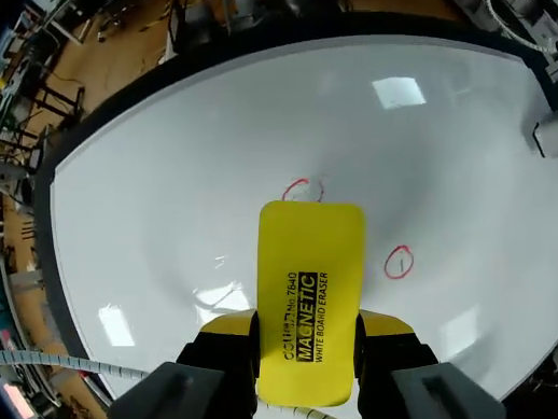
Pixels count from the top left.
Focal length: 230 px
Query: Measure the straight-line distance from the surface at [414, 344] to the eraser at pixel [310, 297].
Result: about 1.8 in
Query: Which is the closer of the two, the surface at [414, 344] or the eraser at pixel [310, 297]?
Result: the surface at [414, 344]
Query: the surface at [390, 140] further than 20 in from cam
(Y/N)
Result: N
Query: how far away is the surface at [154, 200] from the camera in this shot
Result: about 7.8 in
